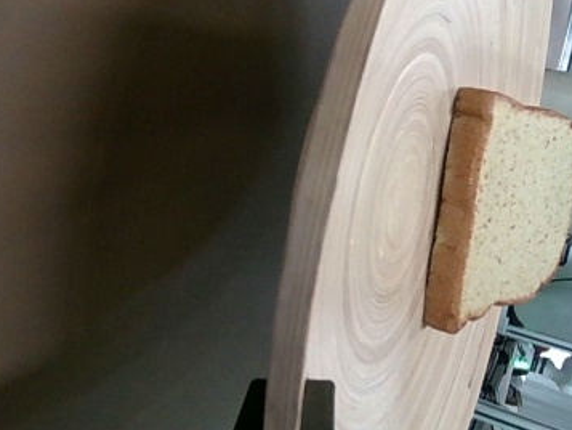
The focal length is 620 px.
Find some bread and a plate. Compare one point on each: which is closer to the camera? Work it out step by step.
Bread: pixel (505, 210), depth ≈ 31.0 cm
Plate: pixel (406, 111), depth ≈ 22.4 cm
Compare the depths: 22.4 < 31.0
Closer to the camera: plate
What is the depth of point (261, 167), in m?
0.230
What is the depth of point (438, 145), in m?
0.270
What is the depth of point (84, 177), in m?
0.147
